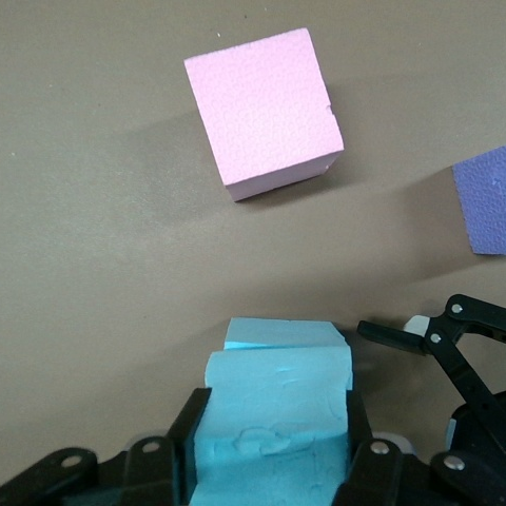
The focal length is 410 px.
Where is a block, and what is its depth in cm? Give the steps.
Pixel: (259, 90)
Endpoints: (207, 131), (327, 93)
Size in the image = √((327 − 207)² + (131 − 93)²) = 126 px
True size ≈ 5.9 cm
Depth = focal length × true size / size in the image = 410 × 5.9 / 126 = 19.2 cm
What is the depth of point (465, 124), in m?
0.264
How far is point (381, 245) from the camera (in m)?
0.261
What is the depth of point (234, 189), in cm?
20.6
